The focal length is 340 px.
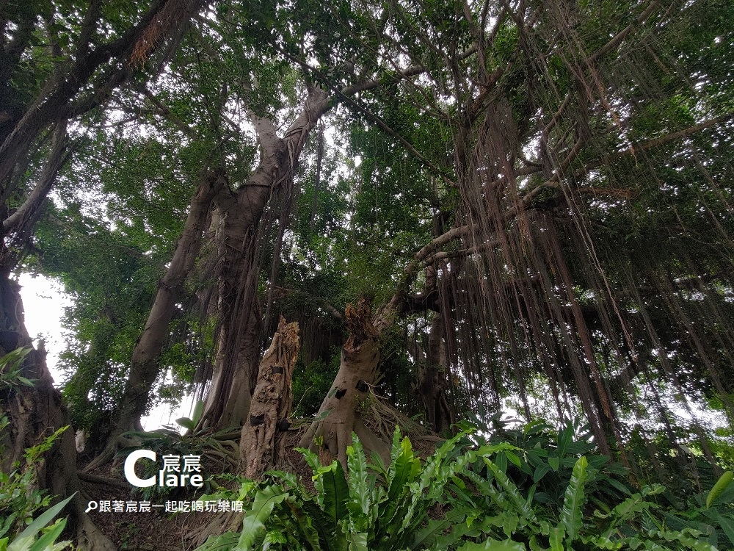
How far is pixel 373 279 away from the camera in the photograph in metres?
3.75

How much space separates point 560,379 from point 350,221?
12.2 ft

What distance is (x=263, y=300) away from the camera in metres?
4.28

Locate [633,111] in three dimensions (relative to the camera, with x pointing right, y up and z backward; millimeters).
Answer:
(2277, 1400, -2881)

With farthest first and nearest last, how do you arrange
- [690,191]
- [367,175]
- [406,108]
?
1. [367,175]
2. [406,108]
3. [690,191]

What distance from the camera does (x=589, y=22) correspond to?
2.74 meters

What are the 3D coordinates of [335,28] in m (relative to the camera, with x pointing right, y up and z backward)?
(-0.29, 2.31, -3.16)

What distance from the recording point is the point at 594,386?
11.2 ft

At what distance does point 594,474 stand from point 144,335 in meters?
3.57

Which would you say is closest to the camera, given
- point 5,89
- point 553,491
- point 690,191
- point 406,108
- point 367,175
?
point 553,491

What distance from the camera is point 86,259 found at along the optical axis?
4.36 m

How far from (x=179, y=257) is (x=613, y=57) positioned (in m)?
4.17

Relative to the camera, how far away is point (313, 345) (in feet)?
15.6

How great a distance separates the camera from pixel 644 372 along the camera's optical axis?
108 inches

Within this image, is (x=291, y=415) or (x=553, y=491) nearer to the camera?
(x=553, y=491)

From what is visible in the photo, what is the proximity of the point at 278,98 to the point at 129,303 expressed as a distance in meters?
3.36

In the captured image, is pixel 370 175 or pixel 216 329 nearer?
pixel 216 329

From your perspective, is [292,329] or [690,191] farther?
[690,191]

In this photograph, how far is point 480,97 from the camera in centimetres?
297

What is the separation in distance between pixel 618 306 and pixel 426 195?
8.74 feet

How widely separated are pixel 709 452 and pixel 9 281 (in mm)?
4820

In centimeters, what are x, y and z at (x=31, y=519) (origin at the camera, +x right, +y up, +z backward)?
(-147, -107, -148)

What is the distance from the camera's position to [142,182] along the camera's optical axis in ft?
14.5
